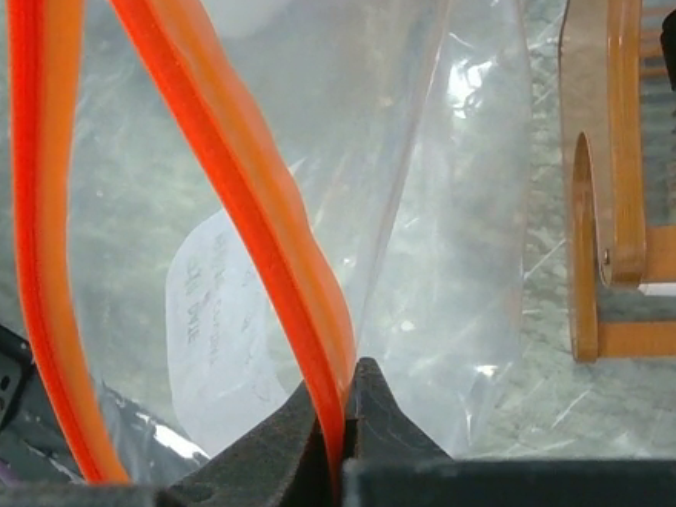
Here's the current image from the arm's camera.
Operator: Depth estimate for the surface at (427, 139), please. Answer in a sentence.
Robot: The distance between the lens and the surface at (427, 139) is 41.8 centimetres.
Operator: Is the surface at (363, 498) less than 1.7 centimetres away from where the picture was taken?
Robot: No
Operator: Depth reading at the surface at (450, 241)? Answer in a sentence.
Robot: Looking through the camera, the surface at (450, 241) is about 41.0 centimetres away.
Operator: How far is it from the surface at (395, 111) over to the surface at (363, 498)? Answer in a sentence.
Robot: The real-world distance between the surface at (395, 111) and the surface at (363, 498) is approximately 40.5 centimetres.
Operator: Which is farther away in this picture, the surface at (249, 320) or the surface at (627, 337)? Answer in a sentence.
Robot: In terms of distance to the camera, between the surface at (249, 320) and the surface at (627, 337) the larger belongs to the surface at (249, 320).
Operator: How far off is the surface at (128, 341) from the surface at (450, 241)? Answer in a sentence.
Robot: Measured in 3D, the distance from the surface at (450, 241) to the surface at (128, 341) is 22.8 centimetres.
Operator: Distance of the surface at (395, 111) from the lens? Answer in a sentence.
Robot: The picture puts the surface at (395, 111) at a depth of 42.4 centimetres.
